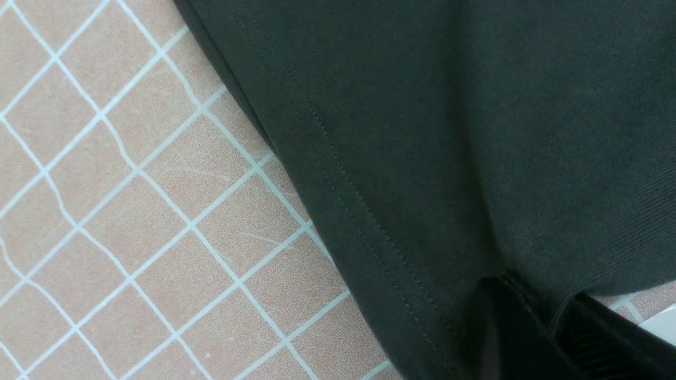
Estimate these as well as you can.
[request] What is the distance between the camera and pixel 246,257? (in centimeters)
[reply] 25.2 cm
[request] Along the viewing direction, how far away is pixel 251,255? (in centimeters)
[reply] 25.1 cm
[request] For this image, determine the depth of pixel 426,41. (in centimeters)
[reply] 21.2 cm
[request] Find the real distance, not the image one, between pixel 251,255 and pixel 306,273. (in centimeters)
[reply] 3.1 cm
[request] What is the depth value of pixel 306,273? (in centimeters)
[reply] 24.7 cm
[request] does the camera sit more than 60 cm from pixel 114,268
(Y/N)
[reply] N
